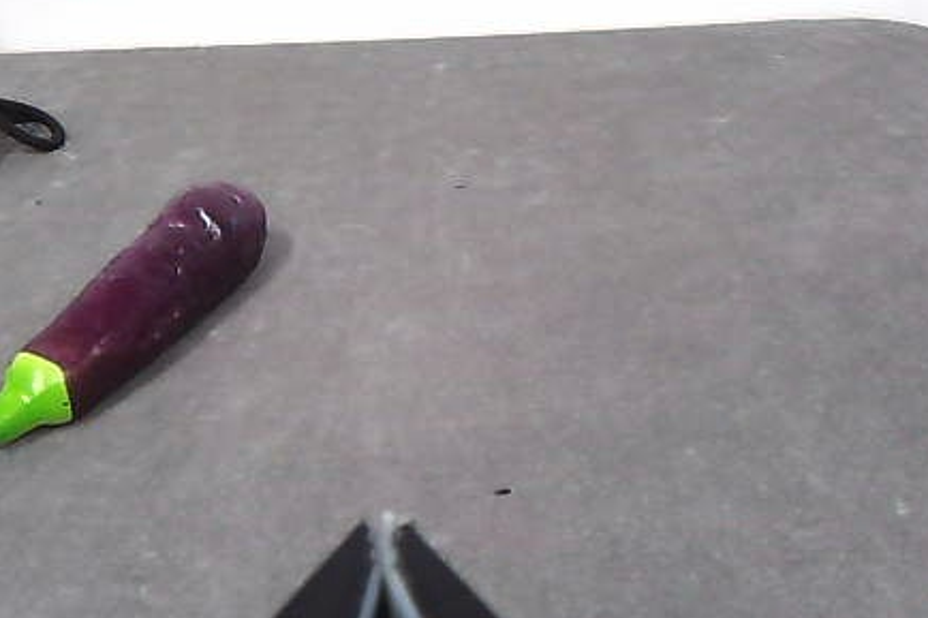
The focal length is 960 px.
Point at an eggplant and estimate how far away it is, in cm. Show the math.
Pixel: (199, 249)
Opposite edges: (86, 284), (156, 356)
Size in the image = √((156 − 86)² + (356 − 284)²) = 100 px
Actual size ≈ 3.7 cm
Depth = focal length × actual size / size in the image = 960 × 3.7 / 100 = 35.5 cm
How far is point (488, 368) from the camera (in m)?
0.370
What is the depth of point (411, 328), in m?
0.395
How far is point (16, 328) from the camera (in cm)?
40.4
